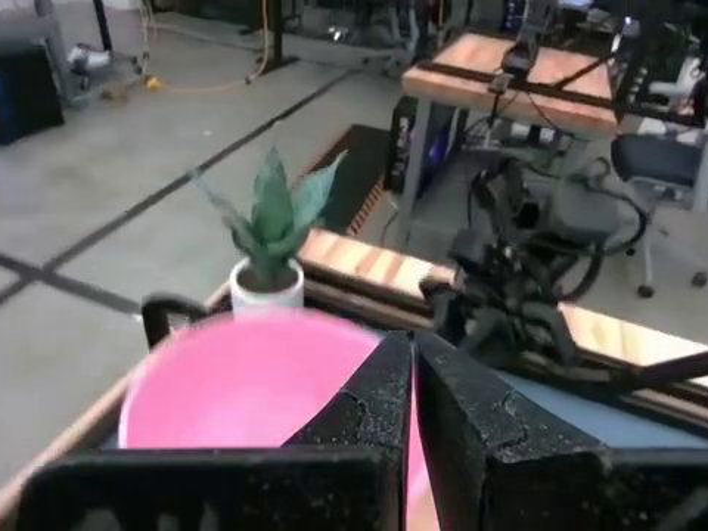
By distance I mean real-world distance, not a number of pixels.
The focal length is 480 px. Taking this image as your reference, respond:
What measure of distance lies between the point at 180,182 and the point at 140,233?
1.613 ft

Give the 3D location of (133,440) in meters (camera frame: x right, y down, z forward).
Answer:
(-0.098, 0.078, 0.214)

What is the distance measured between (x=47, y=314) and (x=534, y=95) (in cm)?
193.0

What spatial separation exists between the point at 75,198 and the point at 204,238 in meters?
0.723

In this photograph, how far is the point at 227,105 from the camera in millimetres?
3458

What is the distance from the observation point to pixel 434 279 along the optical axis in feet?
1.837

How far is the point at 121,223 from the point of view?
2215 millimetres

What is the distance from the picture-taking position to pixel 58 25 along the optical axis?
2.866 meters

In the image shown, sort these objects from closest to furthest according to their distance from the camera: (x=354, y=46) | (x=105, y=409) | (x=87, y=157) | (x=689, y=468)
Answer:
(x=689, y=468) < (x=105, y=409) < (x=87, y=157) < (x=354, y=46)

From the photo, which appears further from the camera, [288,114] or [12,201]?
[288,114]

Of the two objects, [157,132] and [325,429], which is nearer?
[325,429]

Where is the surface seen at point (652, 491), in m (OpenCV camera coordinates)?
(0.022, 0.017, 0.035)

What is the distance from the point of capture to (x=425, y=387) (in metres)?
0.088

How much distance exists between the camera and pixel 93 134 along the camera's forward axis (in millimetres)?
2895

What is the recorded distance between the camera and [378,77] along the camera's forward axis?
430.0 centimetres

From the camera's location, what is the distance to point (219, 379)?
0.919ft

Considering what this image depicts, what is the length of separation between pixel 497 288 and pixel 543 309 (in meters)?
0.047

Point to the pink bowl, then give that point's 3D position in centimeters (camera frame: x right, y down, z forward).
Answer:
(238,391), at (-6.9, 7.5, 28.5)
